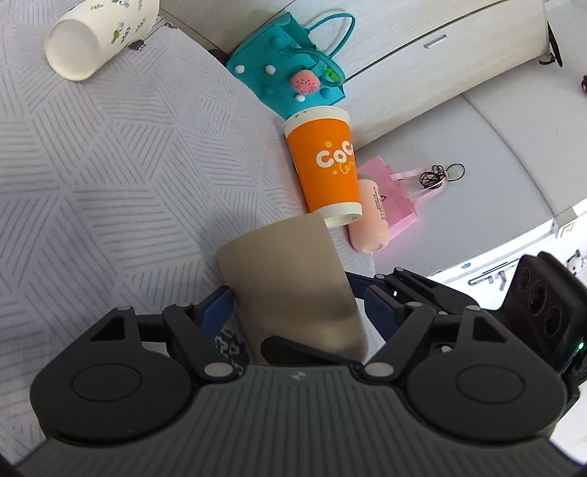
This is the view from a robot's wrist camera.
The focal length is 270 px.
> What's the range from the camera to the spot at pixel [136, 179]?
The spot at pixel [136, 179] appears at a camera distance of 153 mm.
> what depth is the pink paper bag seen at [389, 198] at
In camera coordinates, the pink paper bag seen at [389, 198] has a depth of 926 mm.
> How far into the scene is the spot at pixel [268, 358], counting from the camera?
The camera depth at the spot at pixel [268, 358] is 135 mm.
> dist the spot at pixel [270, 318] to the spot at pixel [328, 170]?
The Euclidean distance from the spot at pixel [270, 318] to the spot at pixel [328, 170] measures 204 mm.
